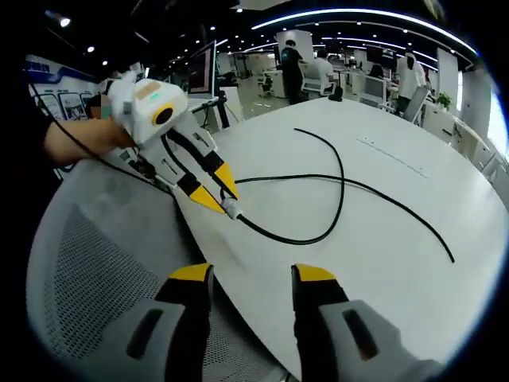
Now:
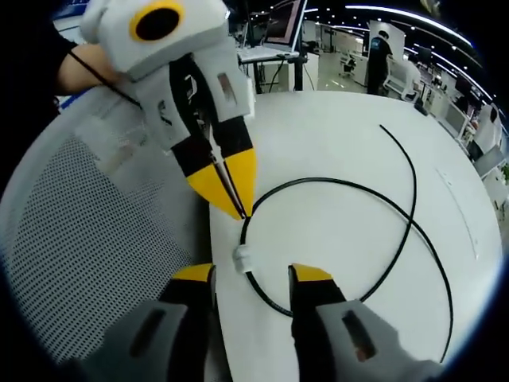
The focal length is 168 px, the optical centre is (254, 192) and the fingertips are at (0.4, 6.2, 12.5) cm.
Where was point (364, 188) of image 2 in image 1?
[298, 175]
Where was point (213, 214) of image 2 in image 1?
[196, 228]
